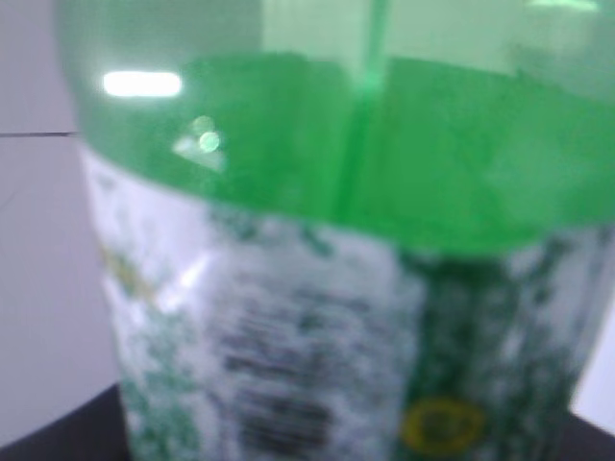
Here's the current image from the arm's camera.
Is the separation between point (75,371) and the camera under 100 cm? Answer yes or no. Yes.
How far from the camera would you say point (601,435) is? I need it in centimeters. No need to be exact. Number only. 7
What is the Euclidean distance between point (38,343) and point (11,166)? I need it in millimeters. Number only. 172
